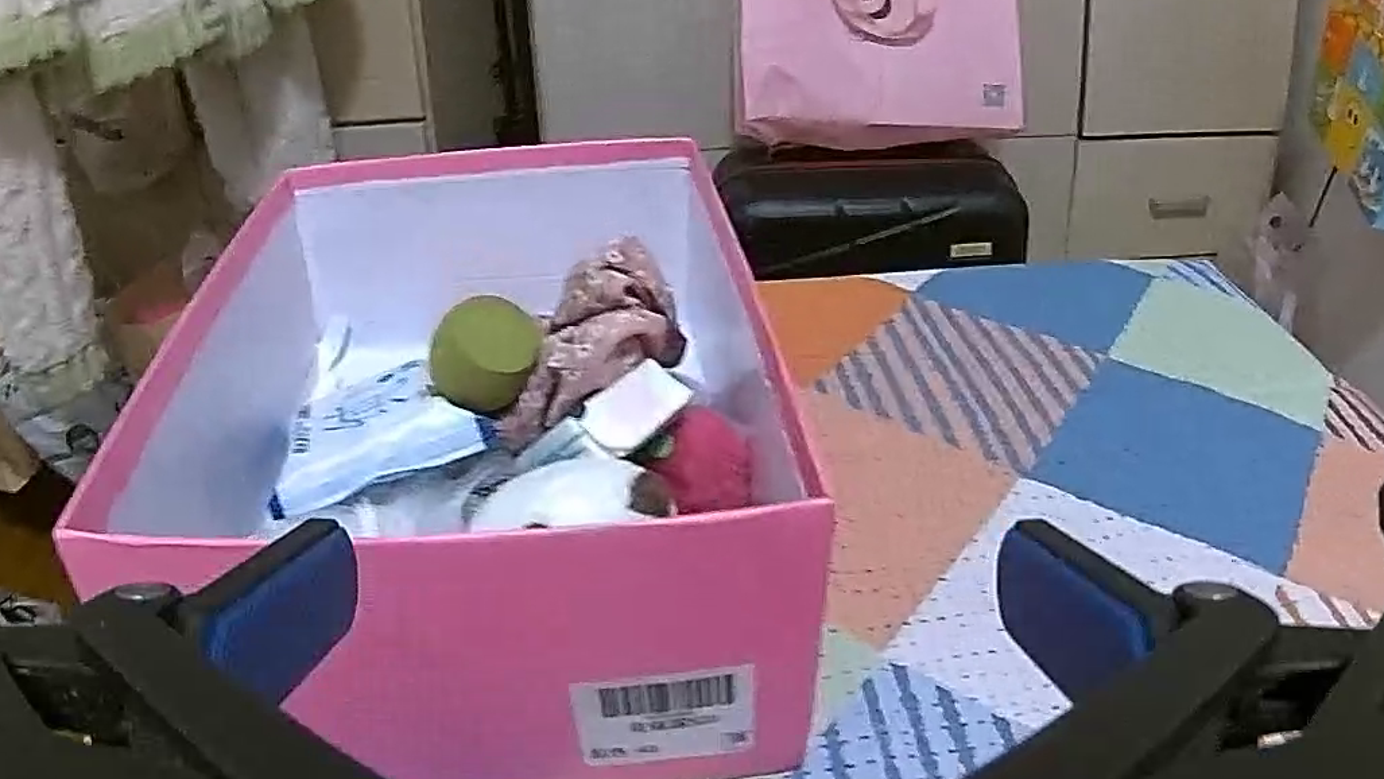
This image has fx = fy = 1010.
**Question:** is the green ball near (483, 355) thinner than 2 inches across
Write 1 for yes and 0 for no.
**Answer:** 1

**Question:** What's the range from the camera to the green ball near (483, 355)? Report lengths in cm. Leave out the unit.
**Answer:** 35.3

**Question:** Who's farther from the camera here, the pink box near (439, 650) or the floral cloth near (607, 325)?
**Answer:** floral cloth

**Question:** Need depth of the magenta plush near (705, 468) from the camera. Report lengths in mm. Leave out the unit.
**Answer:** 355

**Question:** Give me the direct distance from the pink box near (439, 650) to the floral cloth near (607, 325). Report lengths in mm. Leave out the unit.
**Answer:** 143

